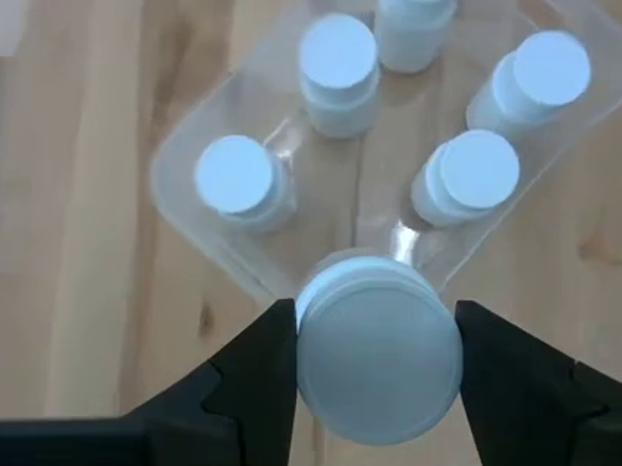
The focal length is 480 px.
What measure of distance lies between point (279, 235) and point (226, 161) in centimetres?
8.0

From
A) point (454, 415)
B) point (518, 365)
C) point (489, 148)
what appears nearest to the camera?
point (518, 365)

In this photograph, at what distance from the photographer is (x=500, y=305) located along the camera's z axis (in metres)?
0.27

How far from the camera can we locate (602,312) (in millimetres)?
270

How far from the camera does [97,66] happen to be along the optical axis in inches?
11.98

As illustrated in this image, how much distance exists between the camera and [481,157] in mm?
209

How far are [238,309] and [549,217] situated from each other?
19.4 cm

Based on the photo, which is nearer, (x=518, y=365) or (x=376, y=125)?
(x=518, y=365)

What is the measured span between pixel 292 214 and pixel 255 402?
218 millimetres

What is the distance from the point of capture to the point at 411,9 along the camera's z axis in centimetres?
22.8

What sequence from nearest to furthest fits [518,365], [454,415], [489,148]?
[518,365], [489,148], [454,415]

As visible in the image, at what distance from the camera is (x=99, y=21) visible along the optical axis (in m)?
0.31

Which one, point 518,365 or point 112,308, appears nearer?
point 518,365

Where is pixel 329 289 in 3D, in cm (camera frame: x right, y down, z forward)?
(0.4, 1.2, 10.1)

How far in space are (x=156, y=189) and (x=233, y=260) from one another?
65 mm

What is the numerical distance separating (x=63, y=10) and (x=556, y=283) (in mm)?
350

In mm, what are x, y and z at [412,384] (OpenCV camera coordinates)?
(21, 32, 97)

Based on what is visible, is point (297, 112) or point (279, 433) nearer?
point (279, 433)

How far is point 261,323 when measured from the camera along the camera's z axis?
0.301ft

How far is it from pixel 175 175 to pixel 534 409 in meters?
0.26

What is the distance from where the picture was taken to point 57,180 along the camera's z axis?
29.9cm

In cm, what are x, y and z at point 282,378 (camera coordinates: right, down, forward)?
(-0.5, 2.6, 8.4)

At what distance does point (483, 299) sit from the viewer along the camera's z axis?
0.904ft
